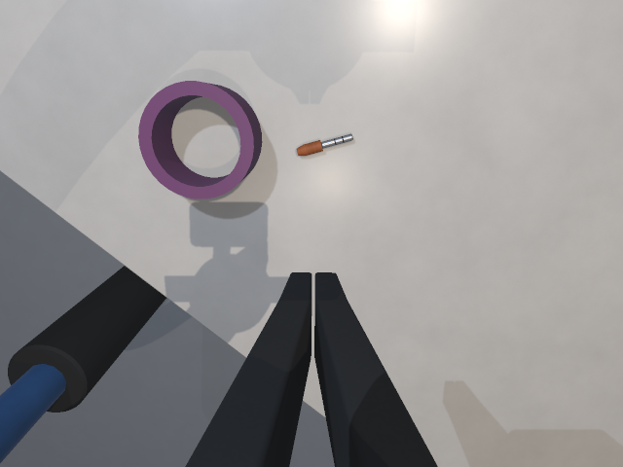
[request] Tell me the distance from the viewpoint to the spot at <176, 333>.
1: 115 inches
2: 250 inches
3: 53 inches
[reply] 3
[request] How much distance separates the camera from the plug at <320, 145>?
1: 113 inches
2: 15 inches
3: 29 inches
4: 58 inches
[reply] 2
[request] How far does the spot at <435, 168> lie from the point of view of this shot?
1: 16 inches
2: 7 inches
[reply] 1
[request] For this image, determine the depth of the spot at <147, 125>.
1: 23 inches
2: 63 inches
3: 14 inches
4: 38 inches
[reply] 3
